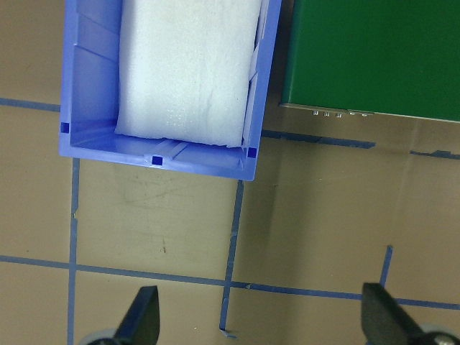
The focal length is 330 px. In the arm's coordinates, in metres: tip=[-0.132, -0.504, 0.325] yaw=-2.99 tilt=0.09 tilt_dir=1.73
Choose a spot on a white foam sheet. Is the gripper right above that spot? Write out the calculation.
White foam sheet: at (185, 49)
Where the gripper would land: (240, 170)
Error right in the image ≈ -0.067 m
Error up in the image ≈ 0.161 m
Image right, in the arm's axes = (cos(yaw), sin(yaw)) = (cos(-2.99), sin(-2.99)) = (-0.989, -0.151)
Image up, in the arm's axes = (-sin(yaw), cos(yaw)) = (0.151, -0.989)
Move = error right · image right + error up · image up = -0.067 · (-0.989, -0.151) + 0.161 · (0.151, -0.989) = (0.091, -0.149) m
Target = tip + move = (-0.132, -0.504) + (0.091, -0.149) = (-0.041, -0.653) m
Distance to move = √(0.091² + (-0.149)²) = 0.175 m
Lined up (within 0.02 m)? 0.175 ≥ 0.02, so no
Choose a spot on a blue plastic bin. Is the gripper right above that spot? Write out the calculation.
Blue plastic bin: at (91, 31)
Where the gripper would land: (240, 170)
Error right in the image ≈ -0.156 m
Error up in the image ≈ 0.167 m
Image right, in the arm's axes = (cos(yaw), sin(yaw)) = (cos(-2.99), sin(-2.99)) = (-0.989, -0.151)
Image up, in the arm's axes = (-sin(yaw), cos(yaw)) = (0.151, -0.989)
Move = error right · image right + error up · image up = -0.156 · (-0.989, -0.151) + 0.167 · (0.151, -0.989) = (0.180, -0.142) m
Target = tip + move = (-0.132, -0.504) + (0.180, -0.142) = (0.048, -0.646) m
Distance to move = √(0.180² + (-0.142)²) = 0.229 m
Lined up (within 0.02 m)? 0.229 ≥ 0.02, so no
